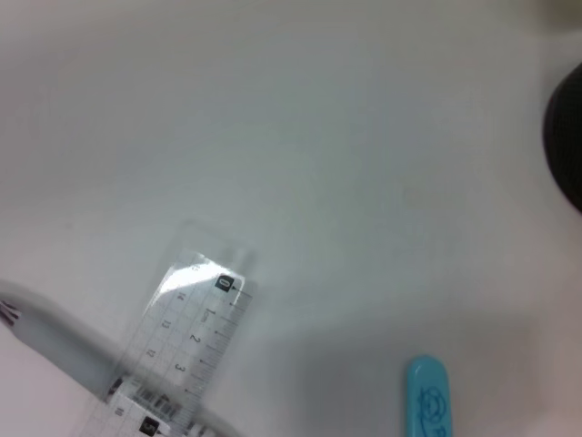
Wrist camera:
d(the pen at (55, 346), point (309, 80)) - 13.3cm.
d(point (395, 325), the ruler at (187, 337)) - 7.3cm.
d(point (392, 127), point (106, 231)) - 11.4cm.
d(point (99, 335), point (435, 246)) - 12.4cm.
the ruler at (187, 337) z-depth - 18.5cm.
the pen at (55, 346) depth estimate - 18.0cm.
